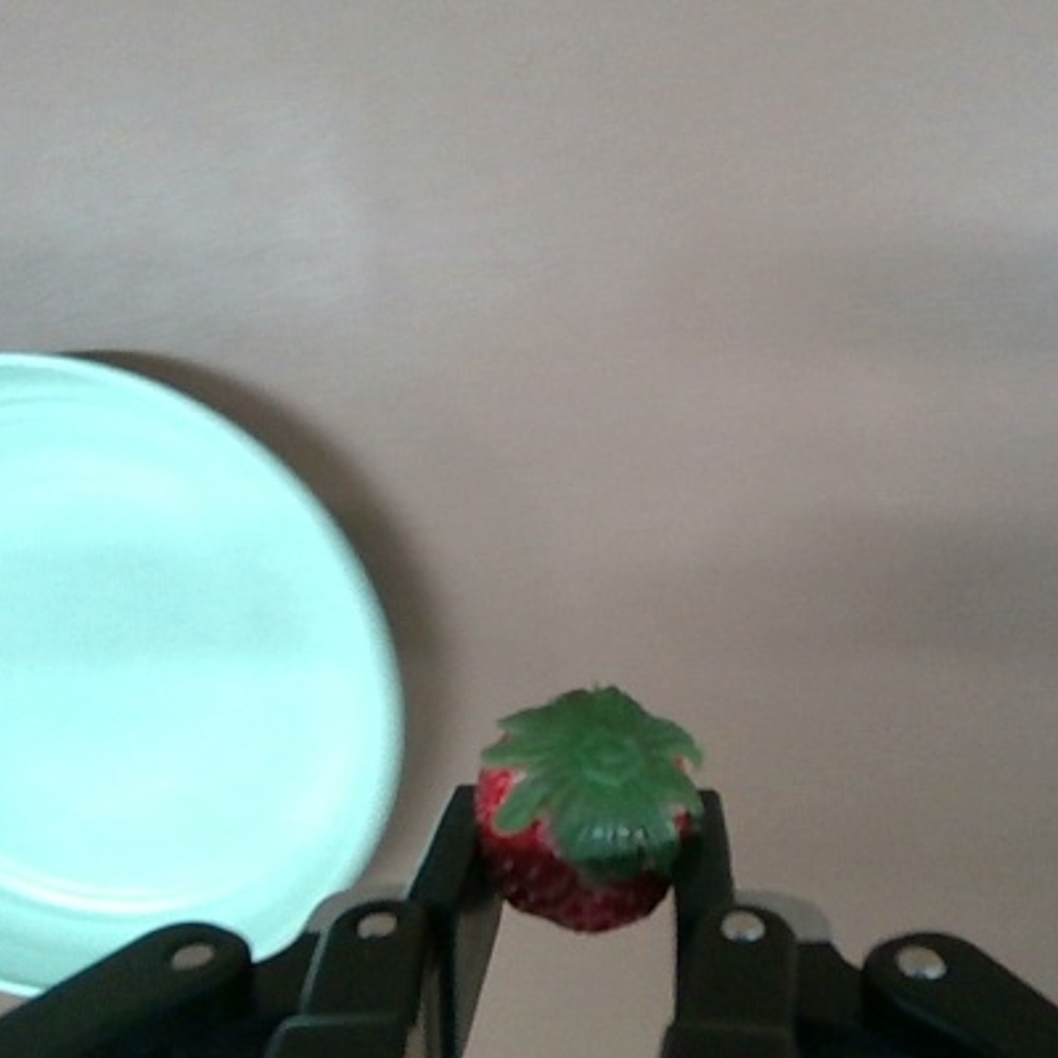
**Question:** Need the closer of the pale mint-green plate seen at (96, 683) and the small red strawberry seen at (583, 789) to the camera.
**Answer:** small red strawberry

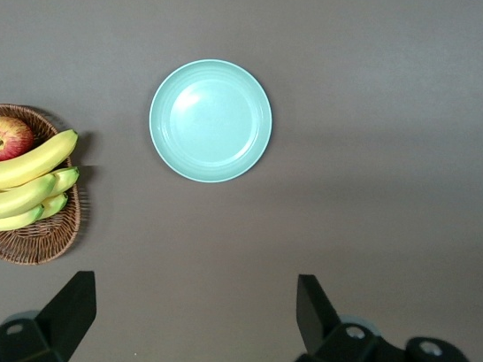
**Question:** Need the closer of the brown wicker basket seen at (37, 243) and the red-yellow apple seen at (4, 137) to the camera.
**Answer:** red-yellow apple

